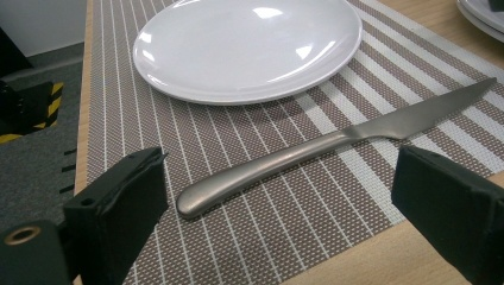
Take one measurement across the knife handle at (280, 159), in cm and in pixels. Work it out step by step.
Physical size ~ 11.3 cm
Edges: (178, 207), (348, 128)
Size in the image = sqrt((348 - 178)**2 + (207 - 128)**2) = 187 px
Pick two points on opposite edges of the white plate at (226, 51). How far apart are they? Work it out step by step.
Physical size ~ 18.1 cm
Edges: (133, 52), (353, 52)
Size in the image = 353 - 133 = 220 px
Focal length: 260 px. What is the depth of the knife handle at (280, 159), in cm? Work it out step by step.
Distance = focal length * physical size / size in the image = 260 * 11.3 / 187 = 15.7 cm
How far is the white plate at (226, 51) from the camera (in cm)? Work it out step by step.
Distance = focal length * physical size / size in the image = 260 * 18.1 / 220 = 21.4 cm
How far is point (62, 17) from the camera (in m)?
1.26
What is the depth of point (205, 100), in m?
0.17
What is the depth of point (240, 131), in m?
0.18
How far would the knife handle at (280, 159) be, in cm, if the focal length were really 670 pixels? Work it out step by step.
Distance = focal length * physical size / size in the image = 670 * 11.3 / 187 = 40.5 cm
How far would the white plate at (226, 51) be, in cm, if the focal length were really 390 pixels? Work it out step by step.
Distance = focal length * physical size / size in the image = 390 * 18.1 / 220 = 32.1 cm
